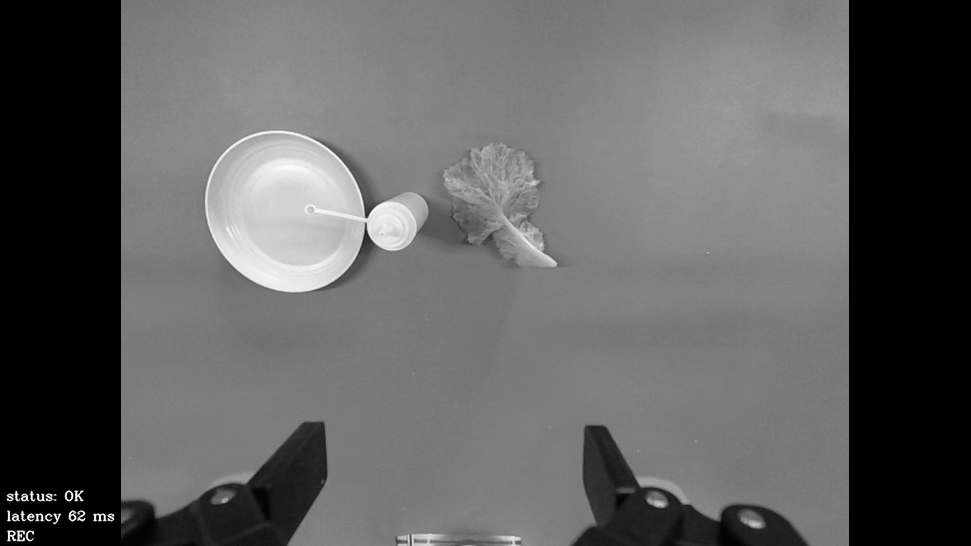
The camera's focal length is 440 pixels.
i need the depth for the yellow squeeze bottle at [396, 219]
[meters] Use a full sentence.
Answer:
The z-distance from the camera to the yellow squeeze bottle at [396, 219] is 0.41 m.
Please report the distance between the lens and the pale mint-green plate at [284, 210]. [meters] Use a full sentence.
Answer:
Measured from the camera, the pale mint-green plate at [284, 210] is 0.56 m away.
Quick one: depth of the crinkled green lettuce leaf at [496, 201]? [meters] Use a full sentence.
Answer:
From where the picture was taken, the crinkled green lettuce leaf at [496, 201] is about 0.54 m away.
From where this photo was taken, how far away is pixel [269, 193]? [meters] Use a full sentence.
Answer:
The range from the camera to pixel [269, 193] is 0.55 m.
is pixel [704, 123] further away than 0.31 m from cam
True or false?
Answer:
true
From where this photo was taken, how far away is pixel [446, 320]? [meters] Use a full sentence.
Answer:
Seen from the camera, pixel [446, 320] lies at a depth of 0.60 m.
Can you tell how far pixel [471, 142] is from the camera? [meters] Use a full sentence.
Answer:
In this image, the depth of pixel [471, 142] is roughly 0.54 m.
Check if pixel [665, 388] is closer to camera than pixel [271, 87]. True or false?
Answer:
false
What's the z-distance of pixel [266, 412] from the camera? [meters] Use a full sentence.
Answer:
The estimated depth of pixel [266, 412] from the camera is 0.63 m.
